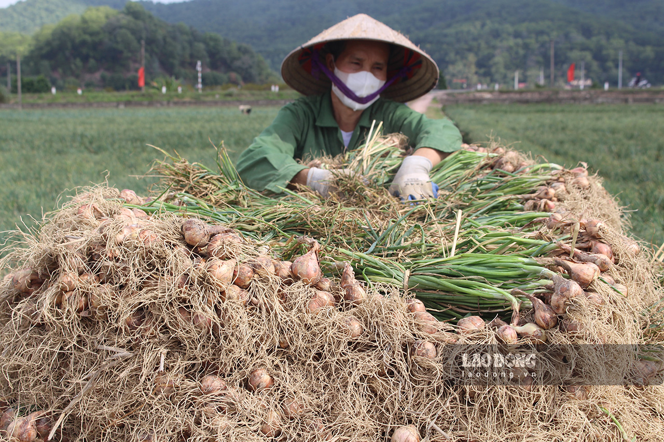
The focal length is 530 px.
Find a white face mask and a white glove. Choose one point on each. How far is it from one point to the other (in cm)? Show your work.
White face mask: at (357, 87), depth ≈ 141.4 cm
White glove: at (414, 180), depth ≈ 113.7 cm
Offset across the image ≈ 29.1 cm
Depth offset = 141.4 − 113.7 = 27.7 cm
Total distance = √(offset across the image² + depth offset²) = √(29.1² + 27.7²) = 40.2 cm
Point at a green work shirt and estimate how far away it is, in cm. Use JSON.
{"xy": [324, 138], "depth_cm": 153.4}
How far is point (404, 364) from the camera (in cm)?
77.4
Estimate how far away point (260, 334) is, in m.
0.774
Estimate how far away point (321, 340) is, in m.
0.790
